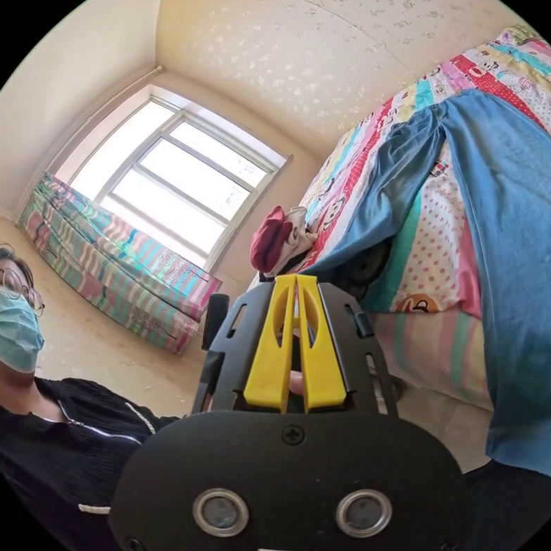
Q: State how much farther from the camera the point at x=237, y=185 is than the point at x=425, y=225. Give it in m.
A: roughly 1.84 m
Q: Compute the depth of the point at x=146, y=162 in camera coordinates. Give it in m.
A: roughly 1.82 m
Q: If you stretched a string from the point at x=237, y=185 straight to the point at x=346, y=124, how long would it be? Give it in m.
A: roughly 1.38 m
Q: Estimate the distance from the camera to the point at x=136, y=204. Give it in m.
A: roughly 1.78 m
Q: How far back from the lens is the point at x=180, y=388? Give it in m.
A: roughly 1.18 m
Q: I'd like the distance from the camera to the point at x=334, y=331. Give it in m.
A: roughly 0.08 m
